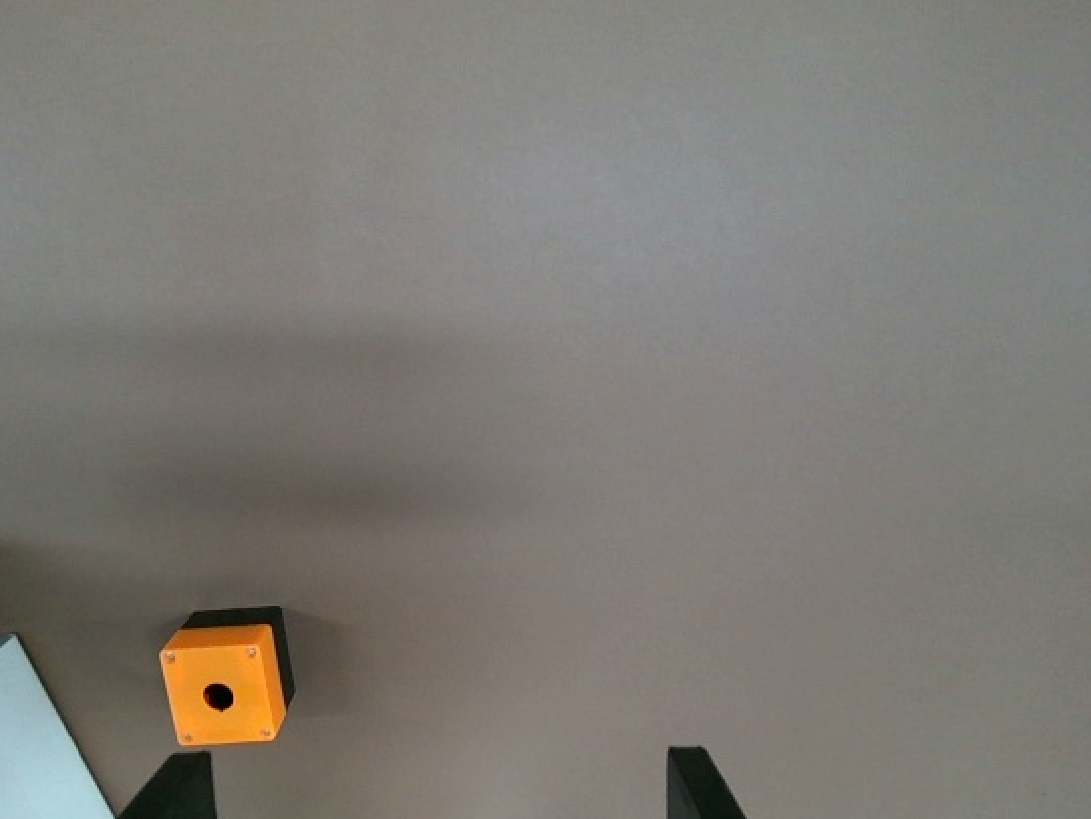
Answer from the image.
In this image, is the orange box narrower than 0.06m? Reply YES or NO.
NO.

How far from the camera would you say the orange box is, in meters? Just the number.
0.543

